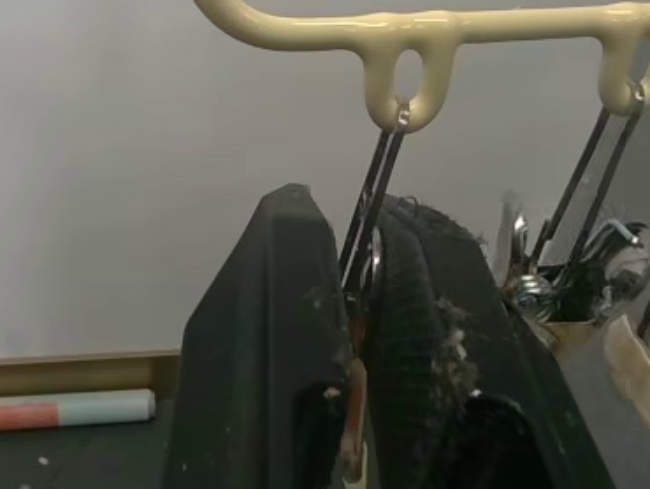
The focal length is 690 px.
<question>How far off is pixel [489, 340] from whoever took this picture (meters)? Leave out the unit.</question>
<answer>0.069</answer>
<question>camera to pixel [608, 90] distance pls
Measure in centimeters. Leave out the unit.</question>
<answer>12.7</answer>
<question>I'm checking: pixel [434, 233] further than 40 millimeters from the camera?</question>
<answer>yes</answer>
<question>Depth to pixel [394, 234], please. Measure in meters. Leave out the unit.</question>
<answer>0.086</answer>
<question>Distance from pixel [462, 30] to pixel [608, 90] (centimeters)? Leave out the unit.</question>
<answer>3.8</answer>
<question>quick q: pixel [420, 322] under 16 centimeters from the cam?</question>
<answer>yes</answer>
